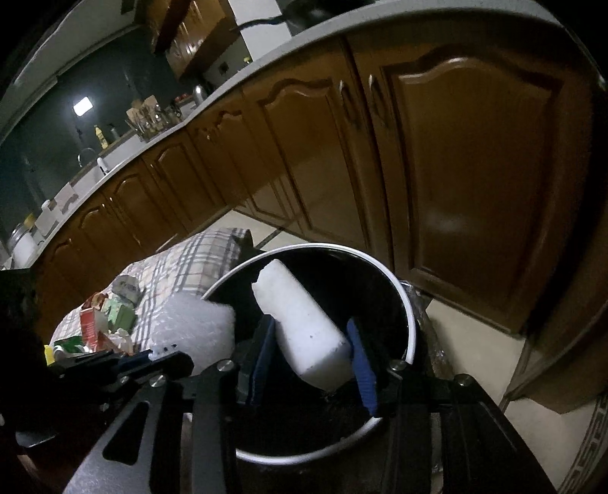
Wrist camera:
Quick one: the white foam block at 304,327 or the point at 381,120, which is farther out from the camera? point at 381,120
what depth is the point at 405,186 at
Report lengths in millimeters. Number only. 455
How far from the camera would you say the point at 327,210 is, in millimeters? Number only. 735
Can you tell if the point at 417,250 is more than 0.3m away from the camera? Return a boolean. true
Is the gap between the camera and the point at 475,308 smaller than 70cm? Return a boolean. true
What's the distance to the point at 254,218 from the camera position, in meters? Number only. 1.304
